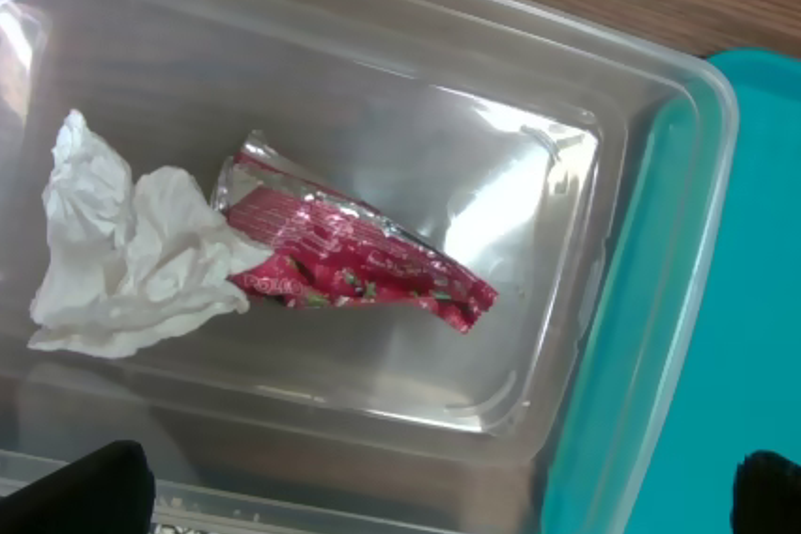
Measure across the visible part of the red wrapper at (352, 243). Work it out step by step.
Physical size ≈ 5.0 cm
Endpoints: (312, 305), (375, 209)
Size in the image = √((375 − 312)² + (305 − 209)²) = 115 px
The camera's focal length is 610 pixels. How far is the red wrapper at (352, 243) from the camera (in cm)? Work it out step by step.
Depth = focal length × physical size ÷ size in the image = 610 × 5.0 ÷ 115 = 26.5 cm
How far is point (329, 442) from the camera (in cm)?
30.4
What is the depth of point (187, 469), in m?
0.296
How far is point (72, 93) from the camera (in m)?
0.270
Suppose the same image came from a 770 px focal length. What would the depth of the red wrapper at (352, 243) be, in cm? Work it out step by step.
Depth = focal length × physical size ÷ size in the image = 770 × 5.0 ÷ 115 = 33.5 cm
